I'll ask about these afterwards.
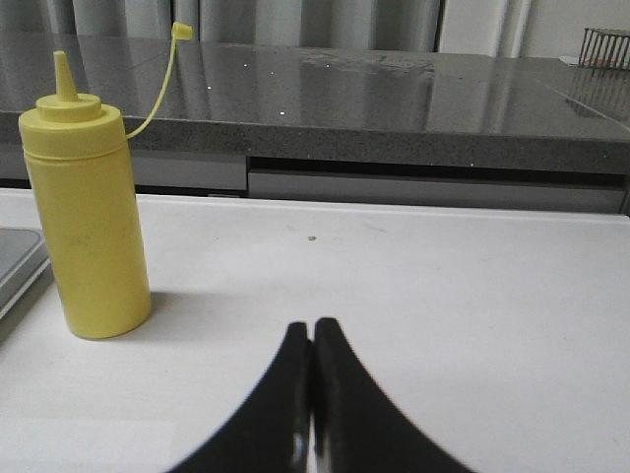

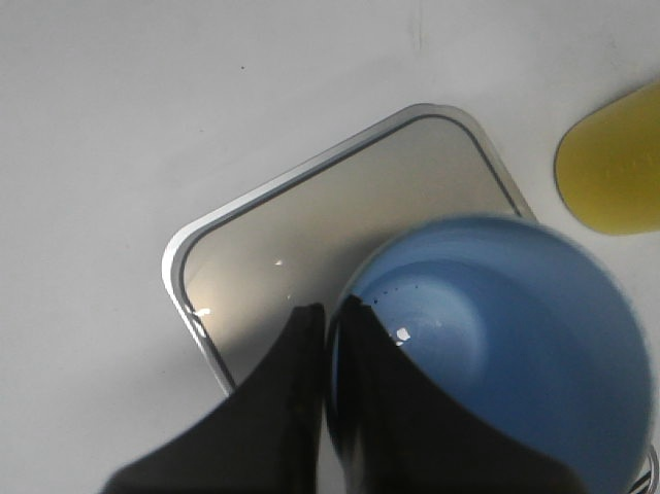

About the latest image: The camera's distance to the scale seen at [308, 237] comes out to nineteen centimetres.
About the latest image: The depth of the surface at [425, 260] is nineteen centimetres.
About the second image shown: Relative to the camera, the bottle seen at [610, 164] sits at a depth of twenty-one centimetres.
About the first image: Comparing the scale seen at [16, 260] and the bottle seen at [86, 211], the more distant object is the scale.
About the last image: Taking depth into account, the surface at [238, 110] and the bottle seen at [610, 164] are sixteen centimetres apart.
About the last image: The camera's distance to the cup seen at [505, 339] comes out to eighteen centimetres.
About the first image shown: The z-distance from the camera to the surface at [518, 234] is fifty-four centimetres.
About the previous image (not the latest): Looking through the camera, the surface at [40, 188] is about thirty centimetres away.
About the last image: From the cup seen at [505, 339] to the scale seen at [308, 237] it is eight centimetres.
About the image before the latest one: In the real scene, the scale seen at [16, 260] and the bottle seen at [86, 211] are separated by twelve centimetres, point to point.
